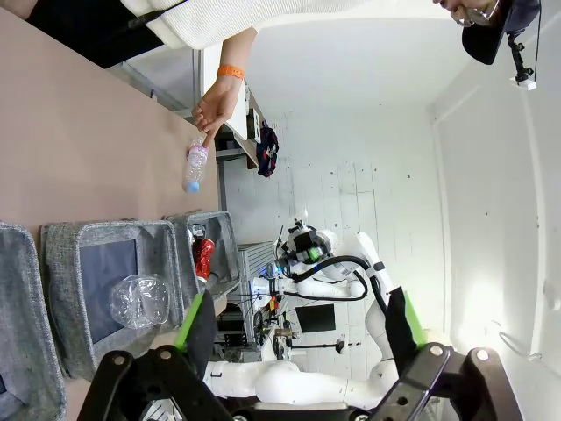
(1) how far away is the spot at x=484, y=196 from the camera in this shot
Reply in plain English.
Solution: The spot at x=484, y=196 sits about 8.1 ft away.
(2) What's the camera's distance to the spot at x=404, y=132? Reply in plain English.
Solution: Close to 11.3 ft.
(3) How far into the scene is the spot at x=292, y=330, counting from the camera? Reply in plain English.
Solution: It's about 9.0 ft away.
